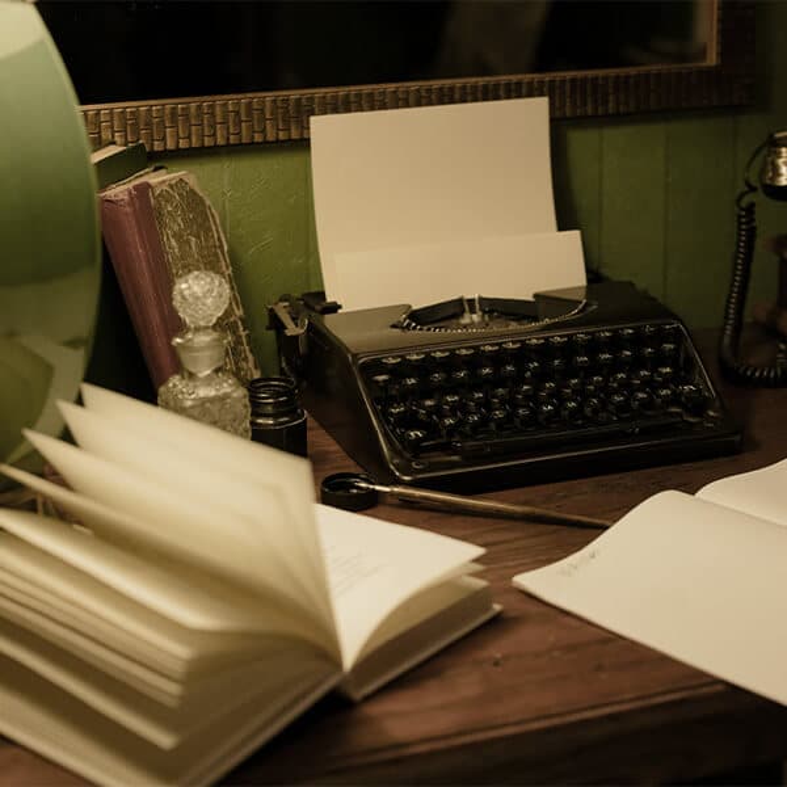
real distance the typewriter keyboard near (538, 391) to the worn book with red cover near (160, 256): 0.3 m
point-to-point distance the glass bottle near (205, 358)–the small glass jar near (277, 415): 0.1 m
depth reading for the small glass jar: 1.5 m
